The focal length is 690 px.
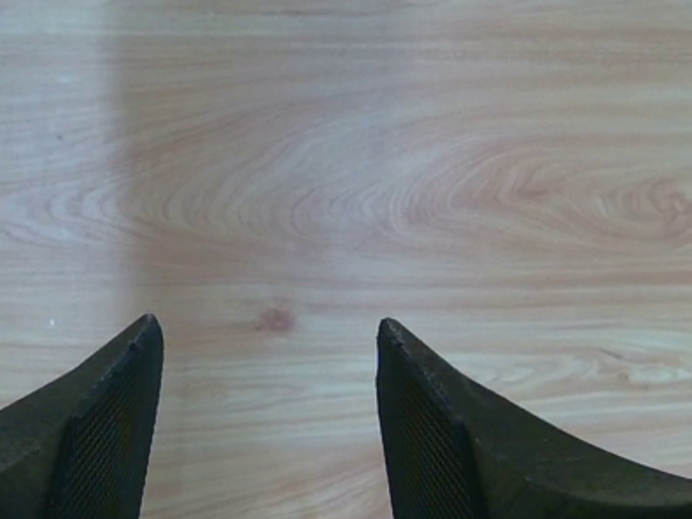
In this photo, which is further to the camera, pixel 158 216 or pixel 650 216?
pixel 650 216

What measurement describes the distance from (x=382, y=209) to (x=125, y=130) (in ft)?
0.367

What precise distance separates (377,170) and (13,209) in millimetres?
148

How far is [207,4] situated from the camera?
0.816 ft

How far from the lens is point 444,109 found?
0.289 metres

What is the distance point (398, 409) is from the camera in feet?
0.407

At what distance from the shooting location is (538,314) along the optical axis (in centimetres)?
33.7

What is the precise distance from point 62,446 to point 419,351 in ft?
0.215

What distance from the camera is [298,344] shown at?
306 millimetres

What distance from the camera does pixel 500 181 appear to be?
1.009 feet

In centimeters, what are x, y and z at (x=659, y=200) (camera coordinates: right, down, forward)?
(14.5, -2.8, 33.4)

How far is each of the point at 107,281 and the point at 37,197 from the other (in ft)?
0.144

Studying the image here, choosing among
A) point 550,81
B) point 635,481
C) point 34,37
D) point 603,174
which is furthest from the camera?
point 603,174

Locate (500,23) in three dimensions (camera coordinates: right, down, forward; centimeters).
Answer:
(6.2, -9.6, 28.4)

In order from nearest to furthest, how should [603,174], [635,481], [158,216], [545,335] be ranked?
[635,481], [158,216], [603,174], [545,335]

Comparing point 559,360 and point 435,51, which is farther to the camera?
point 559,360

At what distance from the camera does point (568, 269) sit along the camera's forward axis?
33.3cm

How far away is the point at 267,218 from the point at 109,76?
8.4 centimetres

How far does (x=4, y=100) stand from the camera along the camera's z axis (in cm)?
23.9

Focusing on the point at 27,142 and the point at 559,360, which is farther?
the point at 559,360

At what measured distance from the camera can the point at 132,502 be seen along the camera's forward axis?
0.377 feet

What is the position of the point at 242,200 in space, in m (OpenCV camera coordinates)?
(-0.043, -0.024, 0.277)

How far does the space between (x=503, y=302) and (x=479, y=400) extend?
0.234 m
